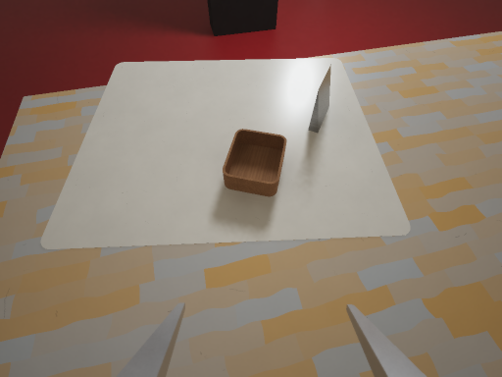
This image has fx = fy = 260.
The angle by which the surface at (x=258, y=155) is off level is 0°.
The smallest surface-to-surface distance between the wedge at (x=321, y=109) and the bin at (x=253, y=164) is 7.3 centimeters.
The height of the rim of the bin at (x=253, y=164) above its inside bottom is 3.1 centimeters.
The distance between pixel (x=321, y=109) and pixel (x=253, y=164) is 15.7 centimeters.
